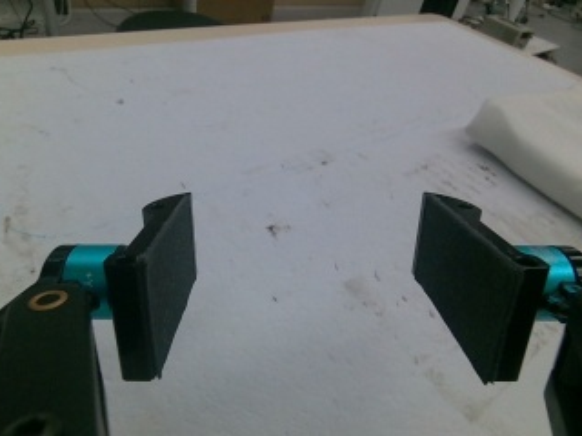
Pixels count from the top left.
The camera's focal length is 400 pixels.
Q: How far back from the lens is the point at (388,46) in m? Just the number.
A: 0.488
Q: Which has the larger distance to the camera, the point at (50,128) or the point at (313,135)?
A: point at (313,135)
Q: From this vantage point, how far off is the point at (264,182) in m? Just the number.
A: 0.238
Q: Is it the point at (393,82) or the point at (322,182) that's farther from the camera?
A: point at (393,82)
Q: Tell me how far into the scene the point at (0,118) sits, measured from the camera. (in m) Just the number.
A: 0.233
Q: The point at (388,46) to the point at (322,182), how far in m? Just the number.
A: 0.320
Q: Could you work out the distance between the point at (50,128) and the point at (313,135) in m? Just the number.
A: 0.176
